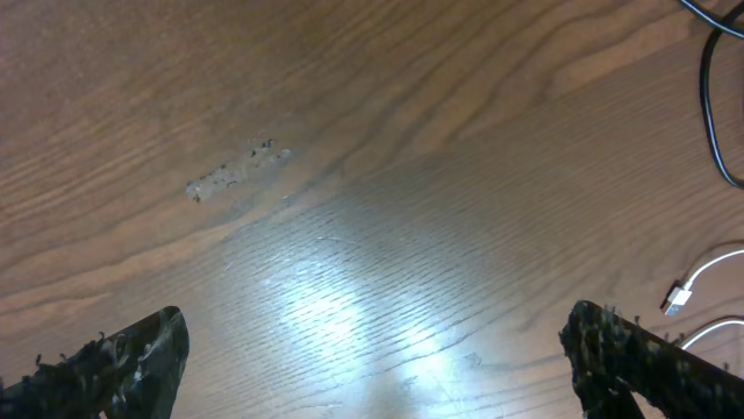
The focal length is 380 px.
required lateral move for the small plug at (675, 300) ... Right
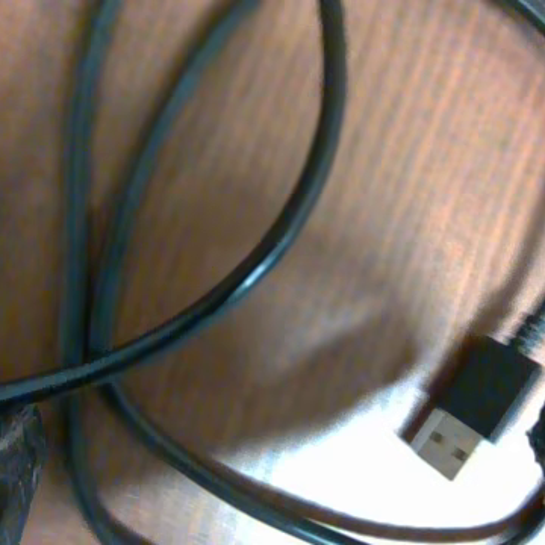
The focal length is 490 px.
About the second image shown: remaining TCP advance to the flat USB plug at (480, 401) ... 2.1 centimetres
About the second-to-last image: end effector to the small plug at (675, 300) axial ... 18.3 centimetres
